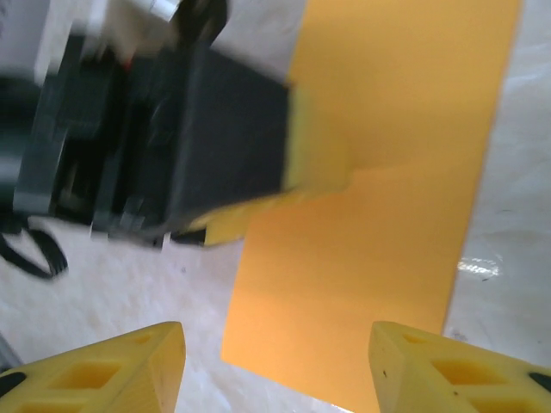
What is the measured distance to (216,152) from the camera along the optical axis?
0.309ft

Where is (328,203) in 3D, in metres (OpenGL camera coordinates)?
(0.028, 0.004, -0.183)

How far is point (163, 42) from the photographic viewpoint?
0.145 m

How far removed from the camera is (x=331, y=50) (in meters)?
0.196

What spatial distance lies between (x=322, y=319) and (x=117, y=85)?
0.140 meters

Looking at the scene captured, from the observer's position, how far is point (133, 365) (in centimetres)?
6.7

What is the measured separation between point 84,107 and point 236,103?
0.041 metres

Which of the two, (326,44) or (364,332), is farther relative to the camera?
(326,44)

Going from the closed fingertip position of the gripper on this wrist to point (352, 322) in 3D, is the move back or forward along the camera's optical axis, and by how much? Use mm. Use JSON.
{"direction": "forward", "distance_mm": 72}

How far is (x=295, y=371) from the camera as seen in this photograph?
0.588 ft

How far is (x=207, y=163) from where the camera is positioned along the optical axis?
0.306ft

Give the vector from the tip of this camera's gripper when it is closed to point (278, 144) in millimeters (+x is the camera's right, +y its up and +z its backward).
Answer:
(0, 54, -5)

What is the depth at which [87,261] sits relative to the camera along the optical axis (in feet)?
1.060

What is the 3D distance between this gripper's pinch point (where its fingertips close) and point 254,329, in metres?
0.112

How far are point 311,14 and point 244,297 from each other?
179 mm

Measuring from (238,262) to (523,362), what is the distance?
163mm

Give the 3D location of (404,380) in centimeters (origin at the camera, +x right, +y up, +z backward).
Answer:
(2.7, -3.6, -7.0)

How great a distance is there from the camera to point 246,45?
0.238 metres

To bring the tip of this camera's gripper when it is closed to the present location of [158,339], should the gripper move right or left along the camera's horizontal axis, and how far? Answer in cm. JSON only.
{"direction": "left", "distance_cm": 2.8}

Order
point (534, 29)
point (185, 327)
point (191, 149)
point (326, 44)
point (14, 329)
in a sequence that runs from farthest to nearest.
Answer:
1. point (14, 329)
2. point (185, 327)
3. point (326, 44)
4. point (534, 29)
5. point (191, 149)

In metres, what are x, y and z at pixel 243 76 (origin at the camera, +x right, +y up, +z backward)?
(-0.010, 0.040, -0.100)

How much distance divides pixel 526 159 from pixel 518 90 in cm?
3.0

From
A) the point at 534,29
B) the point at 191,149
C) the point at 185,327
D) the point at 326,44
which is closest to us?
the point at 191,149

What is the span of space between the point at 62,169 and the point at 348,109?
143mm

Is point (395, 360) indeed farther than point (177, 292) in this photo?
No

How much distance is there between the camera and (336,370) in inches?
6.56

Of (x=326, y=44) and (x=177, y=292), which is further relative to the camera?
(x=177, y=292)
